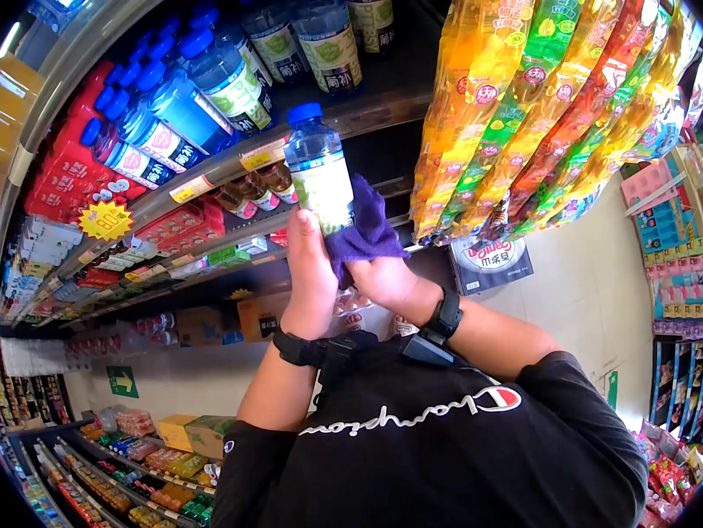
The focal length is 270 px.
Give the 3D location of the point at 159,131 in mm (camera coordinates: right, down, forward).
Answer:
(-254, -169, 255)

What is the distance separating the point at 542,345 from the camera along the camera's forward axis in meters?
0.26

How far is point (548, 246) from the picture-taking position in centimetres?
99.0

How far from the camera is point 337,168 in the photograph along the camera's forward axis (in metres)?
0.29

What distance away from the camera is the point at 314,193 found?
0.28 metres

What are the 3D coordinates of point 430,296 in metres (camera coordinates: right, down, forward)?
(0.093, 0.039, 0.308)

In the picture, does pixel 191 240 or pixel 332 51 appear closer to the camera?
pixel 332 51

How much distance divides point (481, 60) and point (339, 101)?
0.826 ft

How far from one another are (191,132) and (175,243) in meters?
0.42

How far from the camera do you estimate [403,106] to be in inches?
13.68

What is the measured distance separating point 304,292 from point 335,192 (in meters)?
0.12

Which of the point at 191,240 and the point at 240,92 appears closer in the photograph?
the point at 240,92

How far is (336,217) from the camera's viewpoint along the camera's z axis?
299 mm

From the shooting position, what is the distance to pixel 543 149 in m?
0.27

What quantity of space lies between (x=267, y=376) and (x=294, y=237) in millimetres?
176

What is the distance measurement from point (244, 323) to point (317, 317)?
3.177 ft

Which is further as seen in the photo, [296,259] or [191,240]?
[191,240]

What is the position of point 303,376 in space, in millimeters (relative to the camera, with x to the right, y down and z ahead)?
(-62, 144, 321)

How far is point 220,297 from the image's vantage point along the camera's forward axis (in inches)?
50.82

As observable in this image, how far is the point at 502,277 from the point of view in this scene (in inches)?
42.02

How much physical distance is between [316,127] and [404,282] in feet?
0.68
